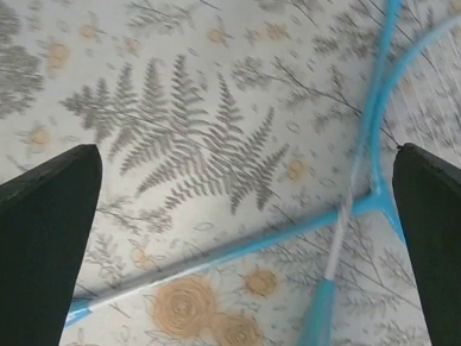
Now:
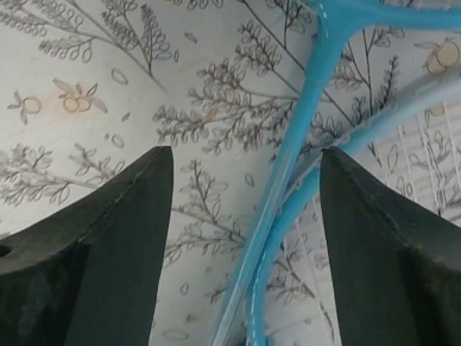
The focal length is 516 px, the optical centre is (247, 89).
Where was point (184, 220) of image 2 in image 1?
[330, 101]
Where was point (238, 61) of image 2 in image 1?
[353, 12]
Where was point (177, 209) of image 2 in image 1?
[326, 95]
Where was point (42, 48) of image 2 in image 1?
[262, 7]
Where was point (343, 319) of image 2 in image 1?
on the gripper
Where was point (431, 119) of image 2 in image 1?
[456, 38]
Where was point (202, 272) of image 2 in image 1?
[341, 136]
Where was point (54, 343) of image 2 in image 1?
on the gripper
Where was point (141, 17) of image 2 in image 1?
out of view
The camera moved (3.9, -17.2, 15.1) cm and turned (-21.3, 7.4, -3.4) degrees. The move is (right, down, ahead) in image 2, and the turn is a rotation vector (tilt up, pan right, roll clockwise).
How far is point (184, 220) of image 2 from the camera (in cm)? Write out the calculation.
Same point in image 1: (330, 101)
Lens distortion: small
With the camera's turn undone = (330, 101) rotated by (21.3, -7.4, 3.4) degrees = (270, -94)
Parallax in y = -94 - 220 = -314 px
Pixels from centre = -94 - 89 = -183 px
Depth = (focal length × move down - pixels from centre × move ahead) / parallax = (516 × (-17.2) - (-183) × 15.1) / (-314) = (-8875.2 - (-2763.3)) / (-314) = -6111.9 / (-314) = 19.5 cm
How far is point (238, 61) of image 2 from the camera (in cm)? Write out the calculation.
Same point in image 1: (353, 12)
Lens distortion: small
With the camera's turn undone = (353, 12) rotated by (21.3, -7.4, 3.4) degrees = (305, -197)
Parallax in y = -197 - 61 = -258 px
Pixels from centre = -197 - 89 = -286 px
Depth = (focal length × move down - pixels from centre × move ahead) / parallax = (516 × (-17.2) - (-286) × 15.1) / (-258) = (-8875.2 - (-4318.6)) / (-258) = -4556.6 / (-258) = 17.7 cm
